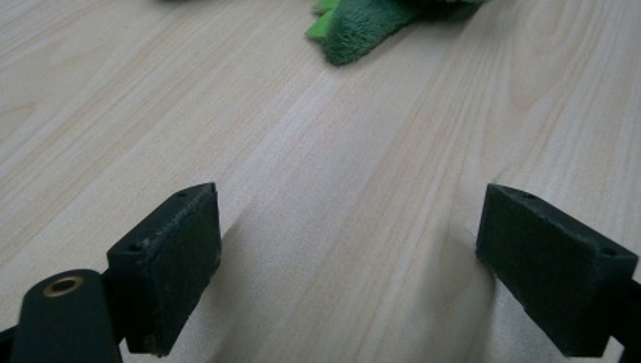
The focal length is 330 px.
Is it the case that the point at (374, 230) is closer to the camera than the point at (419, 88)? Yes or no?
yes

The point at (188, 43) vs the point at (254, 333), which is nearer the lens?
the point at (254, 333)

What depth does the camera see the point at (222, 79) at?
about 5 inches

